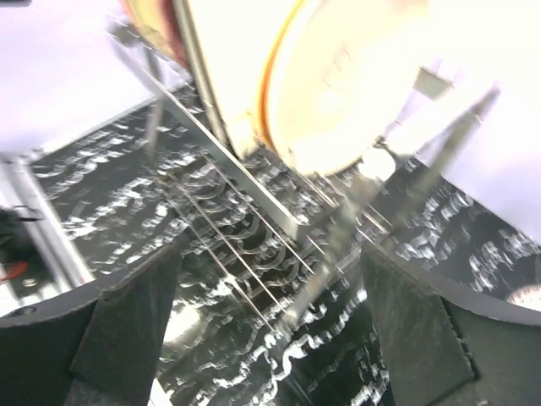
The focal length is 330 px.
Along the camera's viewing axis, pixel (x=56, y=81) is 30.5 in out.
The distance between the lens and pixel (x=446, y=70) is 23.7 in.
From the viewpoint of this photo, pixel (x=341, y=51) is 10.6 in away.
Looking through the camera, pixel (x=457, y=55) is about 22.5 in away.
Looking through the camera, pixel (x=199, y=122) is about 12.3 in away.
